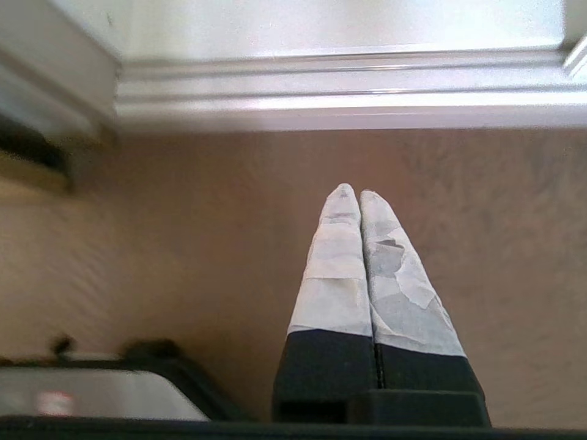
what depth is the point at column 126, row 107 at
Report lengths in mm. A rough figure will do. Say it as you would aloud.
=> Six hundred ninety-nine millimetres
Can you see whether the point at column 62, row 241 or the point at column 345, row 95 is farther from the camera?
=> The point at column 62, row 241
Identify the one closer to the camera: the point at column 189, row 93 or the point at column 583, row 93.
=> The point at column 583, row 93
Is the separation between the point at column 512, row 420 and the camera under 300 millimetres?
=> No
